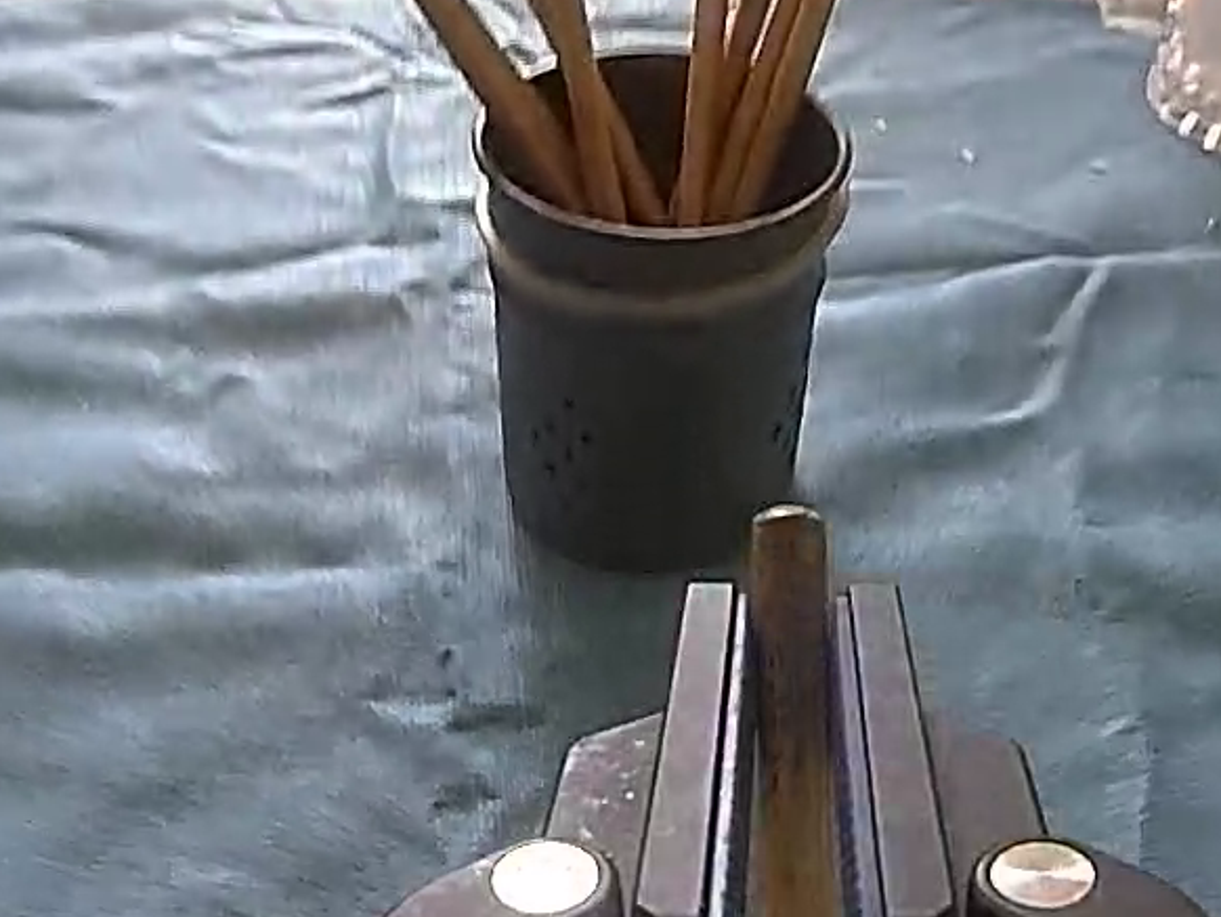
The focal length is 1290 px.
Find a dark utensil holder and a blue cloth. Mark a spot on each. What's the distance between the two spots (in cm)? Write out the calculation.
Dark utensil holder: at (657, 353), depth ≈ 26.4 cm
Blue cloth: at (5, 571), depth ≈ 27.3 cm
Difference across the image ≈ 17.8 cm
Depth difference = 27.3 − 26.4 = 0.9 cm
Total distance = √(difference across the image² + depth difference²) = √(17.8² + 0.9²) = 17.8 cm
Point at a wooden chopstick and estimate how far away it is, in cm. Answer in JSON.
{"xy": [588, 89], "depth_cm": 28.7}
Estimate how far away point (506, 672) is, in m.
0.28
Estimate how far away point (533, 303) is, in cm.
26.6
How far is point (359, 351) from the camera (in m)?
0.35
